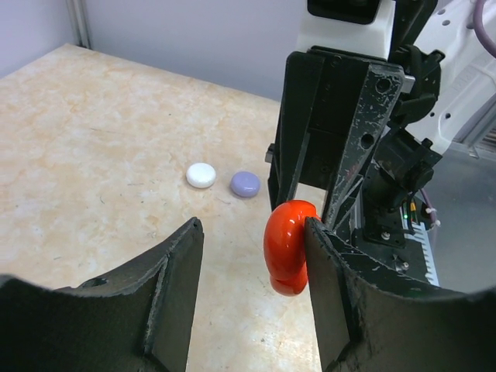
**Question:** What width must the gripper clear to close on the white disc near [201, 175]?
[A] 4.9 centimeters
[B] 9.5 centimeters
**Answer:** A

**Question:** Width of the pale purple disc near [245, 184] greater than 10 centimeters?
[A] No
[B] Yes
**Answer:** A

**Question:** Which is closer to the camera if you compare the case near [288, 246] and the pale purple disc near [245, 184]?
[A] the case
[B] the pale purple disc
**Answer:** A

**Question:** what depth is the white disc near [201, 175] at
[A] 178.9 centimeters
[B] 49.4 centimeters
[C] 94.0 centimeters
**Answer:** B

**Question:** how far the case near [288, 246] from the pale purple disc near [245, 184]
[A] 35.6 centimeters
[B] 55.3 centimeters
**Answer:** A

